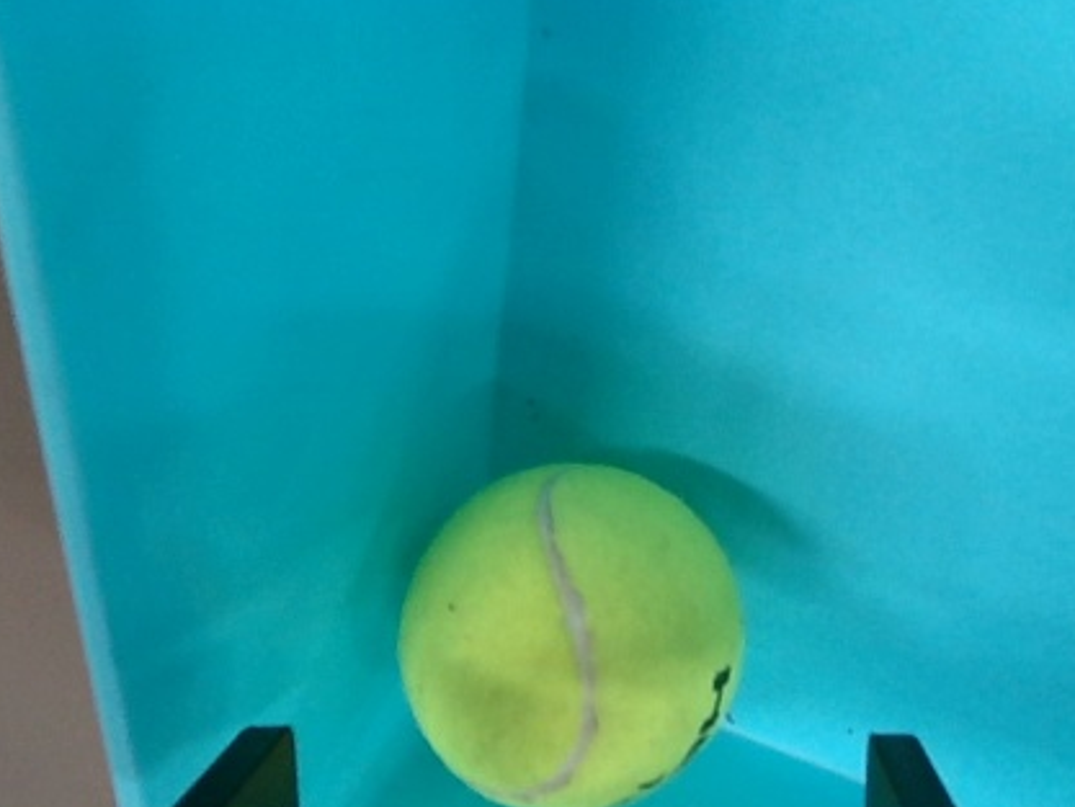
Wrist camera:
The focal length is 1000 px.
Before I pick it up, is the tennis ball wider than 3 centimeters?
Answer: yes
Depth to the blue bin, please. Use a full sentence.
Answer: The distance between the lens and the blue bin is 13.0 centimeters.
